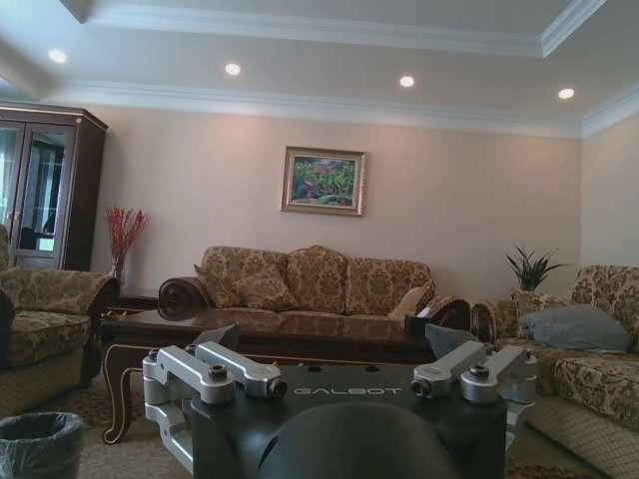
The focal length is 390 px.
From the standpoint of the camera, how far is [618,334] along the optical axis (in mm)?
2065

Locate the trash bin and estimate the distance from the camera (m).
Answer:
(35, 443), 1.055 m

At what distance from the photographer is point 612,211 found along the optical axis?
11.378ft

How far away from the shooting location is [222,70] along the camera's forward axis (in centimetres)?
350.5

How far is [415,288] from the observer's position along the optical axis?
3.185 m

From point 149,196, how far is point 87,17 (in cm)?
153.9

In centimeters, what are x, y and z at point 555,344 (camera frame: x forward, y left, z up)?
(205.8, -127.9, -54.6)

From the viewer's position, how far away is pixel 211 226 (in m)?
3.802

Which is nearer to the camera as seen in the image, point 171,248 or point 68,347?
point 68,347

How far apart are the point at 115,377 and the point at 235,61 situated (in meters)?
2.715

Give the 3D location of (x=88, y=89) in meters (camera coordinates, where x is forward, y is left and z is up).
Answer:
(3.895, 2.276, 1.539)

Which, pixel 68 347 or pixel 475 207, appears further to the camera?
pixel 475 207

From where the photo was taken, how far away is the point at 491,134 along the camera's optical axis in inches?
154.82

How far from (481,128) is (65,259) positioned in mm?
4104

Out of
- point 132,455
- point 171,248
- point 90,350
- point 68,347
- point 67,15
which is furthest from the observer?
point 171,248

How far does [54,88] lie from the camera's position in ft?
12.788

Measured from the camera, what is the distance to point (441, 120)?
12.876ft

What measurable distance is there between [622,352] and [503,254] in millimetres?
1844
